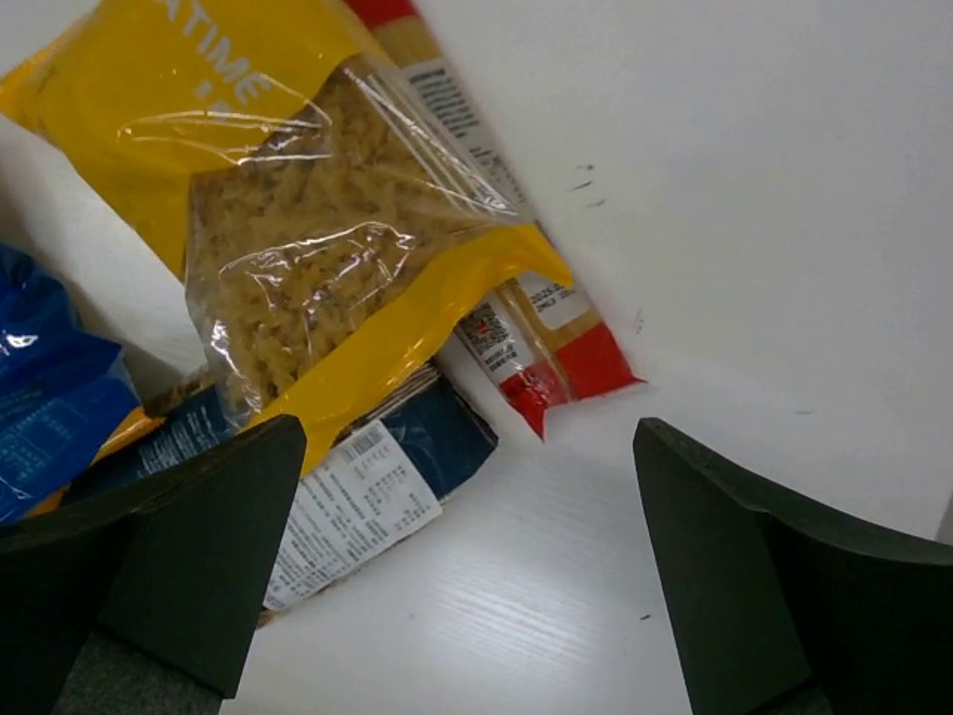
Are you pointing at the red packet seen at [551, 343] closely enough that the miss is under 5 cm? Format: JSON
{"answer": false}
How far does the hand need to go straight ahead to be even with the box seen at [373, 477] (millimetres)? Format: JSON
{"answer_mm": 58}
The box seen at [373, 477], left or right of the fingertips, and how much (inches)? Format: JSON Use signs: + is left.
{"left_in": 2.1}
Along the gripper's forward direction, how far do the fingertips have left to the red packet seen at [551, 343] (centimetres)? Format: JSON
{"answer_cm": 12.2}
